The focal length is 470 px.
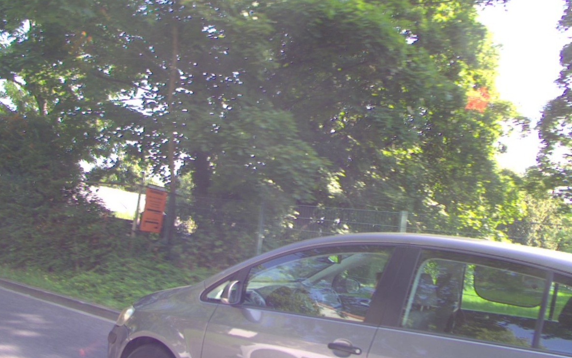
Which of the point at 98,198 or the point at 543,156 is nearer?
the point at 98,198

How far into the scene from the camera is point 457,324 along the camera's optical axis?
2.25 m

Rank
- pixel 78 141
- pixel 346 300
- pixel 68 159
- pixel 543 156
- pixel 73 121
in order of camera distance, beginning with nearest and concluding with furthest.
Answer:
pixel 346 300, pixel 73 121, pixel 68 159, pixel 78 141, pixel 543 156

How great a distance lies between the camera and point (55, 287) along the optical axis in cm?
802

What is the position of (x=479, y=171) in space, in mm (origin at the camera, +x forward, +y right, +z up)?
(12911, 5172, 183)

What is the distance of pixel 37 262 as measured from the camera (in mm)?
9087

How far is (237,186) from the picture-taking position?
8362 millimetres

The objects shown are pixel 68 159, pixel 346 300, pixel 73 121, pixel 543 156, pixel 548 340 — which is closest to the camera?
pixel 548 340

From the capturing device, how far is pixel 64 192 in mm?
10030

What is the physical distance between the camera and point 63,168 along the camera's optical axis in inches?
387

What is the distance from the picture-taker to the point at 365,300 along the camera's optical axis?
3.98 metres

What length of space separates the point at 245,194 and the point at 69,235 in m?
3.56

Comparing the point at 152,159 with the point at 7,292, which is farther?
the point at 152,159

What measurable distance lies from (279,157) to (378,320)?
4.32m

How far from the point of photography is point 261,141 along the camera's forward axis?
8234 millimetres

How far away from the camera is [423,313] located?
8.78 feet

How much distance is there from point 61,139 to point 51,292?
3.62 meters

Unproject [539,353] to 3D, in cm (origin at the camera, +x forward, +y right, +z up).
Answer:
(328, 178, -118)

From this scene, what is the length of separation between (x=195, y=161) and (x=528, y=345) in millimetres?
10169

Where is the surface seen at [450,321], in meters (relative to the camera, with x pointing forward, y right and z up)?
(2.29, 0.81, -0.67)

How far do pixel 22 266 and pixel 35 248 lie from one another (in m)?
0.51

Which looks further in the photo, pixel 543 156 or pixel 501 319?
pixel 543 156

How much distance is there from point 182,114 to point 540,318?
6601 mm
